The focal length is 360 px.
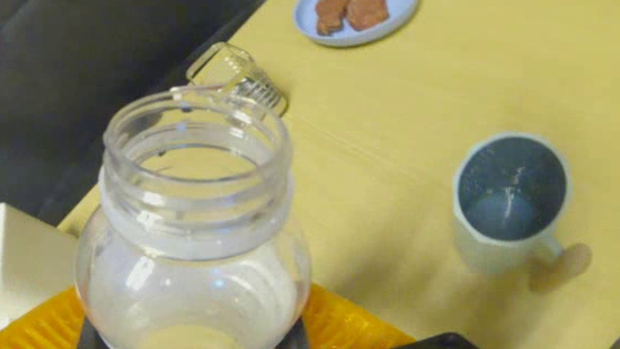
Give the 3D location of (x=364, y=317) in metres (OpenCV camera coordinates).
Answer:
(0.022, 0.056, 0.118)

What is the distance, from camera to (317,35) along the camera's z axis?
504 mm

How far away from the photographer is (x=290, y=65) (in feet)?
1.72

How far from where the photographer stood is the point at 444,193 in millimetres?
319

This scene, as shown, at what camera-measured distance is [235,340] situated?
0.303 ft

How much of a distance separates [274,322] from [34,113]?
69.4cm

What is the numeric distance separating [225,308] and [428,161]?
11.56 inches

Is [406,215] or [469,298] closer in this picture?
[469,298]

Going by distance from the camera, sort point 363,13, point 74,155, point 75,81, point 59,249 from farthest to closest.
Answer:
point 74,155
point 75,81
point 363,13
point 59,249

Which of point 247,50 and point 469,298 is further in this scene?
point 247,50

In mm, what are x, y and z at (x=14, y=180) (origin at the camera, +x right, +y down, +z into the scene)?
(-590, 32, 564)

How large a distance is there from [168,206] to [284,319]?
56mm

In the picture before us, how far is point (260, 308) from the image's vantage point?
0.309 ft

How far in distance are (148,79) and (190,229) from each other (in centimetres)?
69.4

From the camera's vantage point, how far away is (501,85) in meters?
0.34

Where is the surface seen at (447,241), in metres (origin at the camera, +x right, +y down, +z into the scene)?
(0.122, 0.066, 0.295)

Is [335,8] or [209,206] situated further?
[335,8]

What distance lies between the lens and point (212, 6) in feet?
2.18

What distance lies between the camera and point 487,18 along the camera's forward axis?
39.5 cm

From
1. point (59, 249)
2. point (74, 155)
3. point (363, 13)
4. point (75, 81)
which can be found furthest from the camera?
point (74, 155)

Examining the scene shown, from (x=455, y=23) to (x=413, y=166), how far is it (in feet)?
0.78

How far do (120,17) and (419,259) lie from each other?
0.66 metres

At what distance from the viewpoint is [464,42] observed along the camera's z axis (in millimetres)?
395
